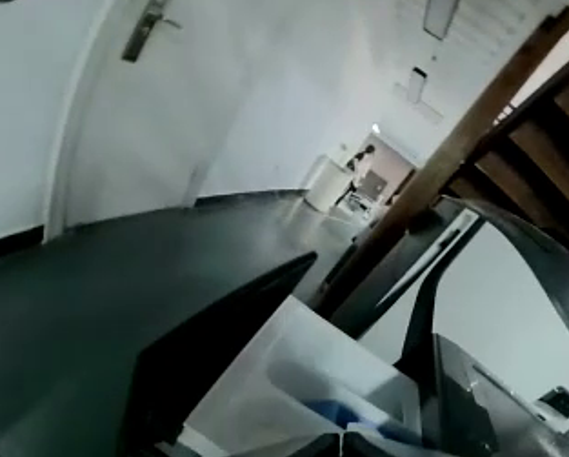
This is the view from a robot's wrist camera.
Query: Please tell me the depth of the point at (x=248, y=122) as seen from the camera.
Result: 2.10 meters.
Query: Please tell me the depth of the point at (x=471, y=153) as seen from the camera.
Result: 1.25 meters.
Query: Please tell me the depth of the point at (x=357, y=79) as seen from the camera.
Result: 3.11 meters.
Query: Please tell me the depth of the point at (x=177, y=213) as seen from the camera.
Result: 1.89 meters.
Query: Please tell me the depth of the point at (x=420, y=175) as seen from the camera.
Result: 1.38 meters.
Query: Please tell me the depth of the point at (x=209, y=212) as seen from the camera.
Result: 2.19 meters.
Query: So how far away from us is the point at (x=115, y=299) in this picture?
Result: 0.99 meters.
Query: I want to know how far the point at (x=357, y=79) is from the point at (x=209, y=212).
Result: 2.31 meters.
